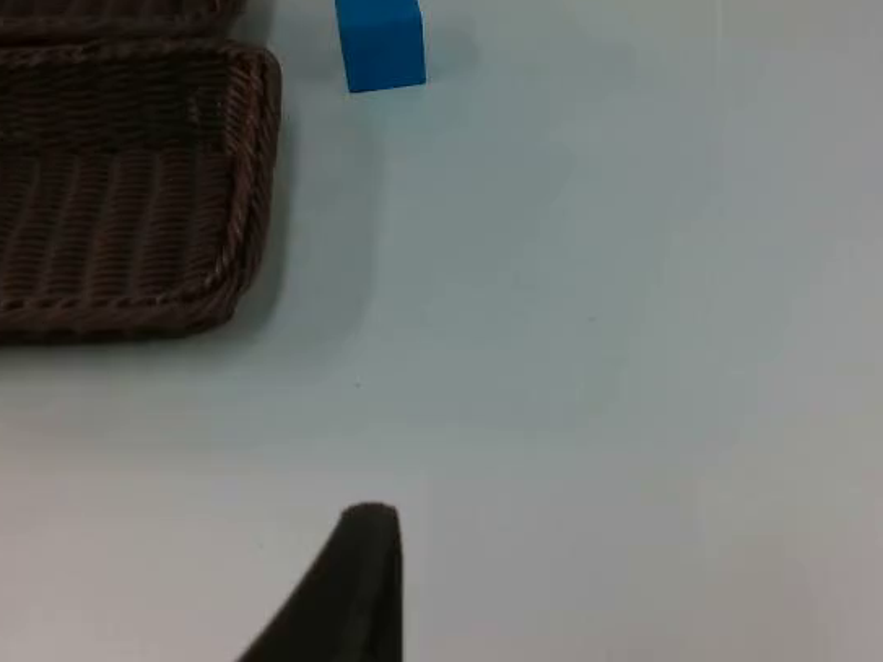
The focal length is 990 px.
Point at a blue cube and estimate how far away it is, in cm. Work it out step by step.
Location: (379, 31)
Edge pixels: (340, 37), (423, 26)
Size in the image = √((423 - 340)² + (37 - 26)²) = 84 px
Actual size ≈ 5.0 cm
Depth = focal length × actual size / size in the image = 990 × 5.0 / 84 = 58.9 cm
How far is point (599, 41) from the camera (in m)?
0.643
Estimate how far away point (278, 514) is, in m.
0.429
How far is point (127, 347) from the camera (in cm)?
49.2
